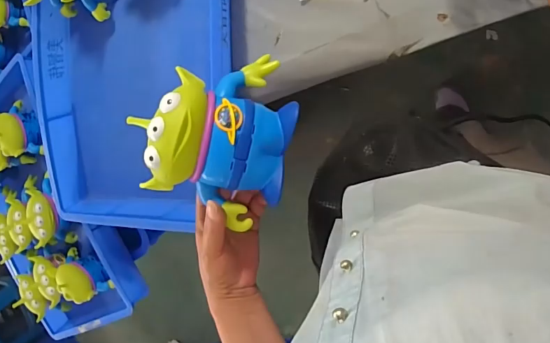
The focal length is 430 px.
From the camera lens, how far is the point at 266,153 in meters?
0.380

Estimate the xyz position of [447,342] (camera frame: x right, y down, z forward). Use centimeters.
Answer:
(7.2, 7.6, 16.7)

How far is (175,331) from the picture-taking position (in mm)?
1916

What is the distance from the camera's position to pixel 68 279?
768 mm

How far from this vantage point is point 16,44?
0.852 metres

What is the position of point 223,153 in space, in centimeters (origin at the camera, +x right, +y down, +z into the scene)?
(-4.4, -1.5, 36.9)

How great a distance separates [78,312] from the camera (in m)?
0.968

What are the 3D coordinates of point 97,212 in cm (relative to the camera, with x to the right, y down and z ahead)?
(-30.8, 6.5, 69.2)

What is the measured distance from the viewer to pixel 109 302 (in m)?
0.856

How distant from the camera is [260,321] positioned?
1.450 feet

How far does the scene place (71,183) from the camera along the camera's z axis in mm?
733

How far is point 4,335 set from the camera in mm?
2026
